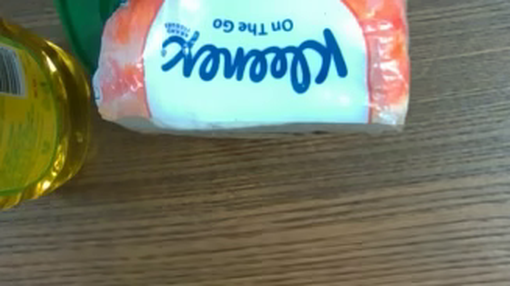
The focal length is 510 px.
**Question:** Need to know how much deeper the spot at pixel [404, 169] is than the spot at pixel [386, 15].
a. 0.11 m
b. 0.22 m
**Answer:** a

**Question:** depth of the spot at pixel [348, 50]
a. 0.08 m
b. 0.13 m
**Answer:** a

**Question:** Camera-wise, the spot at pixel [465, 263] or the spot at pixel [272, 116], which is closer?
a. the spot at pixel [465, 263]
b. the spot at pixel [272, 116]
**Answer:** b

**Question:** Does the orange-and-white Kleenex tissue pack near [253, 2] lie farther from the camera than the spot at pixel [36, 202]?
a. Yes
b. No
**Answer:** b

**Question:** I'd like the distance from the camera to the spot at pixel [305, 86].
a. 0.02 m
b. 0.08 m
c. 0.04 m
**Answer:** b

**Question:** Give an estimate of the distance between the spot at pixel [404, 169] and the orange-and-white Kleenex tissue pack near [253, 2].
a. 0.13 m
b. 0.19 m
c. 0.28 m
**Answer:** a

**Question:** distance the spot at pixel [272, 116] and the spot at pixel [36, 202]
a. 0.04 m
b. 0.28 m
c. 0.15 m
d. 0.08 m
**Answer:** c

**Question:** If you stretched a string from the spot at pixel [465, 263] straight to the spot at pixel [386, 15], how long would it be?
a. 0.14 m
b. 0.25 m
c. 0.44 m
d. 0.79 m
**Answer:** a

